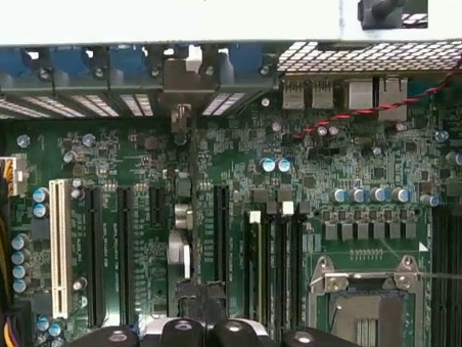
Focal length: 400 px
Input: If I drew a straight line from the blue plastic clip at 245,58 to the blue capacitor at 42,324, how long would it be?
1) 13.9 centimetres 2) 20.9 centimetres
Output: 2
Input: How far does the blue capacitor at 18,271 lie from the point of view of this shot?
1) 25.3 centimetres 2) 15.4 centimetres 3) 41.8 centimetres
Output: 1
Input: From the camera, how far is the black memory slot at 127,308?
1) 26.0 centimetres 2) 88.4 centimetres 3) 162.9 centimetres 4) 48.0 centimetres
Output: 1
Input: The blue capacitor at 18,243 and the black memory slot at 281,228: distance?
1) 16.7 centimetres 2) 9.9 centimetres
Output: 1
